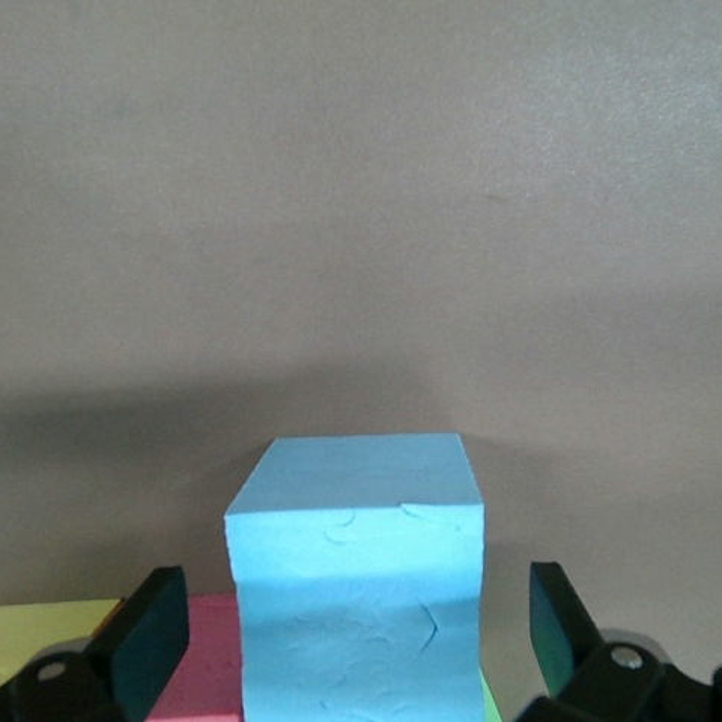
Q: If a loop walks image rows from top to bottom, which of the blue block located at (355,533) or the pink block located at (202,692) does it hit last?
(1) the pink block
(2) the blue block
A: 1
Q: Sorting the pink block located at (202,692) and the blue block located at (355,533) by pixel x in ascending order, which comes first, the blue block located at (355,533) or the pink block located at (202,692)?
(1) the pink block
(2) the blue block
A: 1
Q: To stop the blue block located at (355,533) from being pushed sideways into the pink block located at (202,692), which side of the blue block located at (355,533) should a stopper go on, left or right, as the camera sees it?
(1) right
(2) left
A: 2
